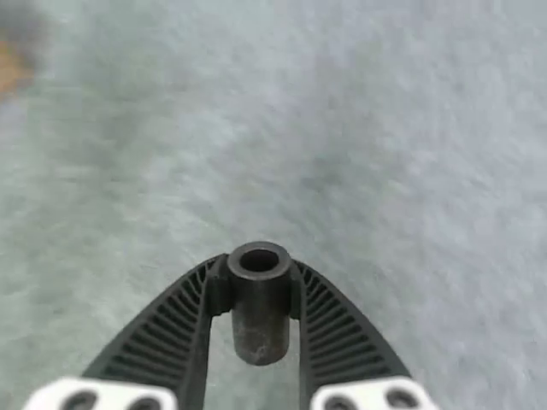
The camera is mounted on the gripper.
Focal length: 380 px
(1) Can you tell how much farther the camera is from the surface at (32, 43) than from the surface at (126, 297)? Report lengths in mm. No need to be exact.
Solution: The gap is 50 millimetres.
